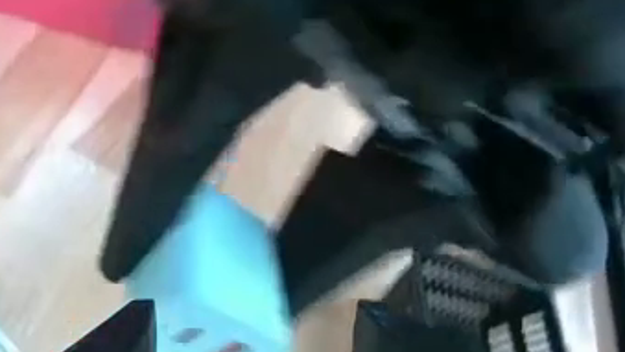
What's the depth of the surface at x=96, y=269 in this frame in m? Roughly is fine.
0.29 metres
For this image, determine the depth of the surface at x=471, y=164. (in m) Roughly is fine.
0.19 metres
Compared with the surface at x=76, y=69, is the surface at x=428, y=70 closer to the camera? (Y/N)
Y
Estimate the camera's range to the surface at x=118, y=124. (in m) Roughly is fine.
0.35 metres
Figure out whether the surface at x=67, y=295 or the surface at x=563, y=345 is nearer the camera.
the surface at x=67, y=295
